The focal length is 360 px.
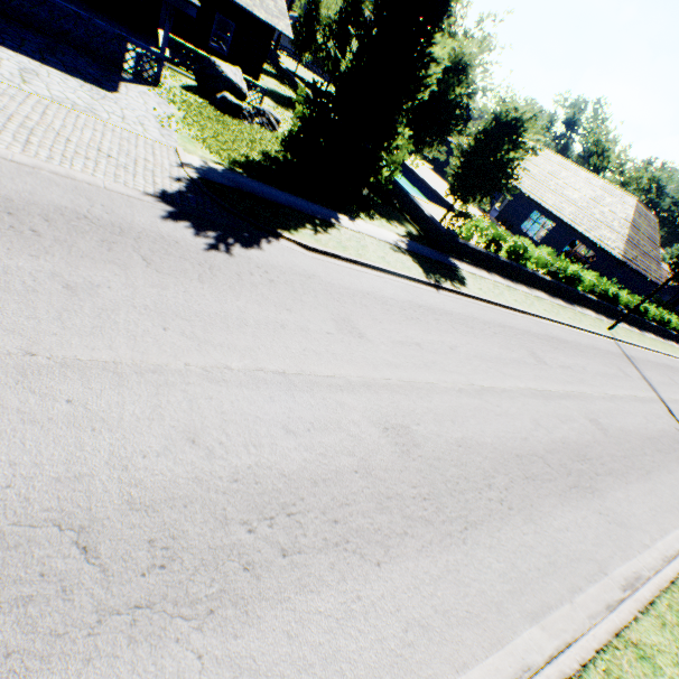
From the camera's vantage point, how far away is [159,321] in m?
5.22

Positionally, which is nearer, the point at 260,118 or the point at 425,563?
the point at 425,563

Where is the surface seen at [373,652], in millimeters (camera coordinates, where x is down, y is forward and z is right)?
(3069, 3554, 339)

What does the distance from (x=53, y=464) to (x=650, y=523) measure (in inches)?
432

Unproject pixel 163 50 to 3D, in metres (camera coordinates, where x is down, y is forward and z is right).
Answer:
(-10.04, 12.43, -6.12)

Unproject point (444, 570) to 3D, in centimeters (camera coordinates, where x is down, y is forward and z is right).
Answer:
(293, 457, 134)

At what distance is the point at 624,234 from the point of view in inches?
1121

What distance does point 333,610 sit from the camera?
12.0ft

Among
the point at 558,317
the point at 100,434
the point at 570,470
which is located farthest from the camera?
the point at 558,317

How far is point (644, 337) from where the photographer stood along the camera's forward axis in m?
27.6

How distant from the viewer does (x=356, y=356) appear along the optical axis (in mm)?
6996

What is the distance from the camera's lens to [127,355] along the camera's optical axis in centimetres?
456

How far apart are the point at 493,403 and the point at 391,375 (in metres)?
2.93

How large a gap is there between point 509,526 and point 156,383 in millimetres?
5665

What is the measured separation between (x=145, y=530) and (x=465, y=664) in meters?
3.64

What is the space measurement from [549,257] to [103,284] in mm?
22970

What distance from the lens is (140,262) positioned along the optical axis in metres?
5.91

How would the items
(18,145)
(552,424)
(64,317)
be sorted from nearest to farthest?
(64,317), (18,145), (552,424)

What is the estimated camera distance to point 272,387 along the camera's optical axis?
5.37 meters

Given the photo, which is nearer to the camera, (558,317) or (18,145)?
(18,145)

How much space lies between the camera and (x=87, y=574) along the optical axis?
297cm

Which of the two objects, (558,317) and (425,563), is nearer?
(425,563)

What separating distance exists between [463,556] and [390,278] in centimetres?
769
